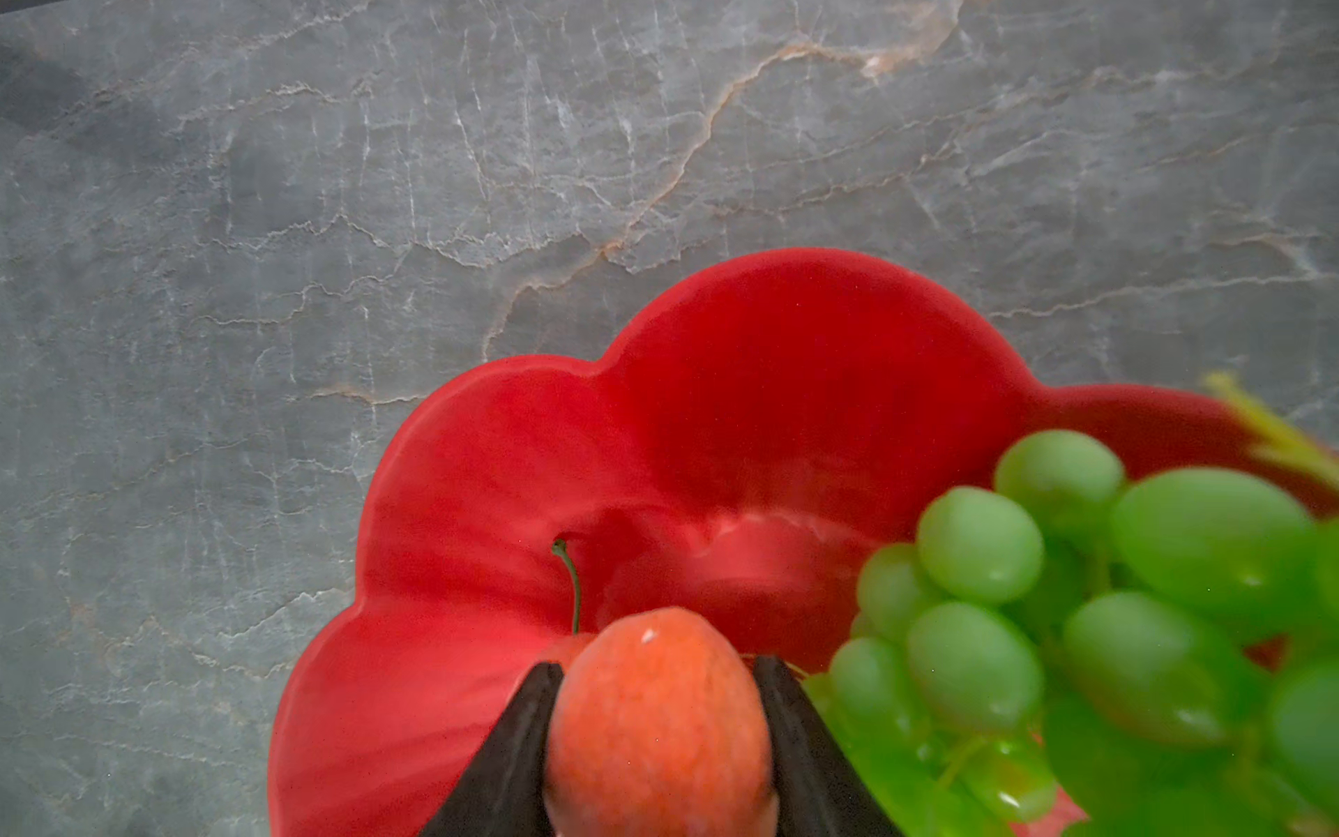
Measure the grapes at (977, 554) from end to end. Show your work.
Actual size ~ 1.7 cm
Edges: (965, 598), (995, 493)
Size in pixels = sqrt((995 - 965)**2 + (598 - 493)**2) = 109 px
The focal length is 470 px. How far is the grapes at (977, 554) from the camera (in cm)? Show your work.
Depth = focal length * actual size / size in pixels = 470 * 1.7 / 109 = 7.3 cm
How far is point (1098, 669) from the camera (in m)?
0.067
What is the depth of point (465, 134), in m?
0.180
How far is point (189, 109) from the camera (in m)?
0.218
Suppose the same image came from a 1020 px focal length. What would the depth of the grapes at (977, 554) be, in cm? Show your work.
Depth = focal length * actual size / size in pixels = 1020 * 1.7 / 109 = 15.9 cm
